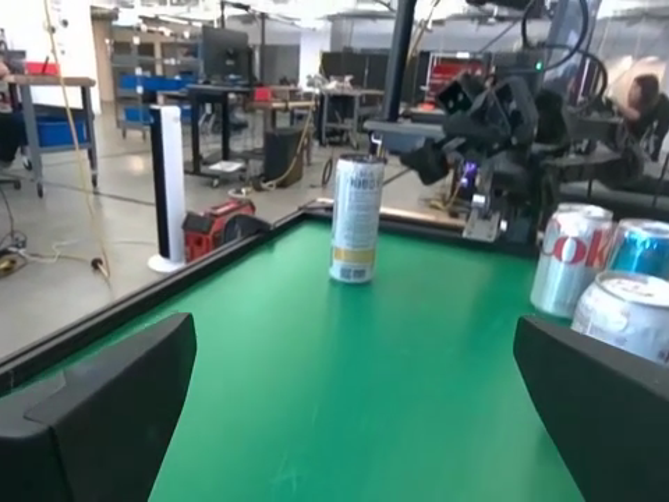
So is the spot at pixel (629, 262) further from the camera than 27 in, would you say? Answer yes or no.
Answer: no
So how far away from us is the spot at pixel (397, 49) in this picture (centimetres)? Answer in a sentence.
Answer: The z-distance from the camera to the spot at pixel (397, 49) is 113.3 cm.
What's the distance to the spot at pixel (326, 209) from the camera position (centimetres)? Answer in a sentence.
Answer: The depth of the spot at pixel (326, 209) is 84.2 cm.
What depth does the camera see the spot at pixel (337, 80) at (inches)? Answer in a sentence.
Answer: From the lens, the spot at pixel (337, 80) is about 190.6 in away.
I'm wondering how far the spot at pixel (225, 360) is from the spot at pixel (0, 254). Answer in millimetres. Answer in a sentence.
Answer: The real-world distance between the spot at pixel (0, 254) and the spot at pixel (225, 360) is approximately 2567 mm.
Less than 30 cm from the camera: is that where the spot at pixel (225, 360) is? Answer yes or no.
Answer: no
